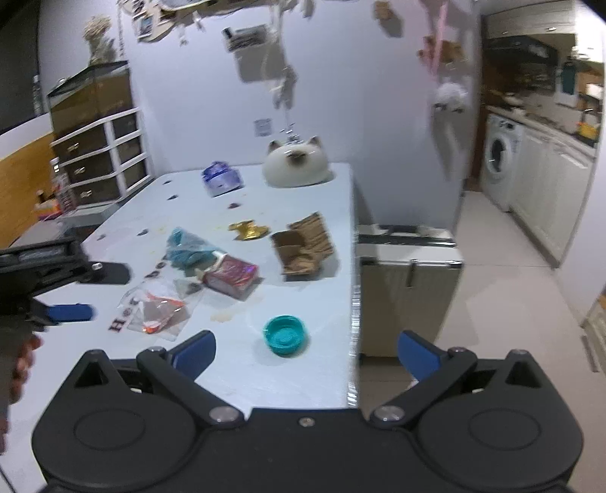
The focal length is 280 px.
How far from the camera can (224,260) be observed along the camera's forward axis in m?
0.432

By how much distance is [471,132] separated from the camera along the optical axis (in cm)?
72.4

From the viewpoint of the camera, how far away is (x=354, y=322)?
35.2 cm

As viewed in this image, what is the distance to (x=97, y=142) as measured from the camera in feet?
2.142

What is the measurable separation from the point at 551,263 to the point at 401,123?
5.422ft

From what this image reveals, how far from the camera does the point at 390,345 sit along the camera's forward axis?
1.021m

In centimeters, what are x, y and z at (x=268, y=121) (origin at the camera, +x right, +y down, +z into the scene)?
(-12.8, -44.7, 80.5)

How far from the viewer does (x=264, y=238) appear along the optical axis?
1.718 ft

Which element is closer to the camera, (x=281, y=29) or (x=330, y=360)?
(x=330, y=360)

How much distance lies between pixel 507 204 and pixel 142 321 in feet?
8.869

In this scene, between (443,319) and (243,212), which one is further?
(443,319)

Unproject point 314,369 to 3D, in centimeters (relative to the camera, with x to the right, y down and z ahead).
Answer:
(0.6, 11.8, 30.0)

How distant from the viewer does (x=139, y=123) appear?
31.58 inches

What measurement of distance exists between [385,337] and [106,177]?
1.130 metres

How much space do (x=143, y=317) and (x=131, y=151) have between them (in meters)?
0.753

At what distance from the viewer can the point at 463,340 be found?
3.766ft

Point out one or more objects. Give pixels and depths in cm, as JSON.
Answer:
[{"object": "teal cap", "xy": [285, 335], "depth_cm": 33.4}]

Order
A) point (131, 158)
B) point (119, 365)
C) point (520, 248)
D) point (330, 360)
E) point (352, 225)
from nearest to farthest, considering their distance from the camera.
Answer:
point (119, 365)
point (330, 360)
point (352, 225)
point (131, 158)
point (520, 248)
